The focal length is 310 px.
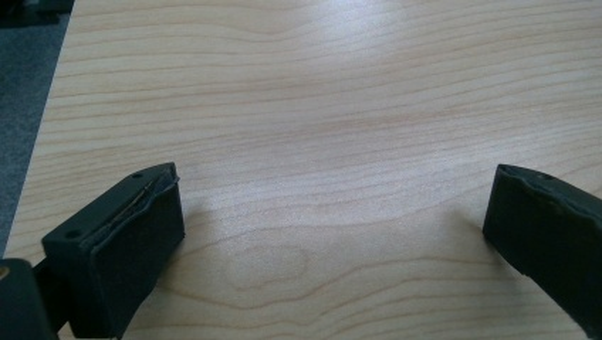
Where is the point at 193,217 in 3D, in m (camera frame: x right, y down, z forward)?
(-0.045, 0.021, 0.131)

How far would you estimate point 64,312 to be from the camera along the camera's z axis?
0.064m

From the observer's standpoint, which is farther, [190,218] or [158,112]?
[158,112]

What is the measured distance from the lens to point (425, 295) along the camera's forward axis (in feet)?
0.386

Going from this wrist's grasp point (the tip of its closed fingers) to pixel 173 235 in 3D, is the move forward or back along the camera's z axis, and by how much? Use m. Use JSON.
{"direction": "back", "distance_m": 0.021}

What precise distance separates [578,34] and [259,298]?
228mm

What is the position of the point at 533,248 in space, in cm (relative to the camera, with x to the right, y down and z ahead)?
(6.3, 2.1, 8.2)

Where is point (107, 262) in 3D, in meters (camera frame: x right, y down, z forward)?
(-0.041, 0.020, 0.066)

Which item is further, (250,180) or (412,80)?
(412,80)

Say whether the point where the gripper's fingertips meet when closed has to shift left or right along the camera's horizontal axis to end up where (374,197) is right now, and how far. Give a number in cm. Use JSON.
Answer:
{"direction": "right", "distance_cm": 2.2}

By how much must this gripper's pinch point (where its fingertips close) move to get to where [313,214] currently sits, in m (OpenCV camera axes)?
(-0.005, 0.013, 0.019)

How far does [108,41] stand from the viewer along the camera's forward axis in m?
0.176

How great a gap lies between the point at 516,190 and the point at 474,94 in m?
0.092

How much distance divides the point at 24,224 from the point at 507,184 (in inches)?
6.71

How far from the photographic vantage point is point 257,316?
0.115 m

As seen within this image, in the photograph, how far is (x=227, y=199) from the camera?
0.134 metres

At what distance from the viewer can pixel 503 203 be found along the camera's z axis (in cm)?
9.0

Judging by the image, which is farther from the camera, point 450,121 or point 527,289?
point 450,121

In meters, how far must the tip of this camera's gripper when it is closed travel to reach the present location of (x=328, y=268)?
0.034

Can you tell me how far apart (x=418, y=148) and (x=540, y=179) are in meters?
0.064

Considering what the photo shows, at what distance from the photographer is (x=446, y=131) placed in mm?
149

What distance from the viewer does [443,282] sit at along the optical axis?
0.120 m

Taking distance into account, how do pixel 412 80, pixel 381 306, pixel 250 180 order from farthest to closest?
pixel 412 80 → pixel 250 180 → pixel 381 306

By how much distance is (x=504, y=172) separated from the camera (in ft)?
0.291

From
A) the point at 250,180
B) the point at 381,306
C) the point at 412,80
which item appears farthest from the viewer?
the point at 412,80

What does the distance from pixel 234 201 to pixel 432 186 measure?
0.088 meters

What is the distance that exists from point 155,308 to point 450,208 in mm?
125
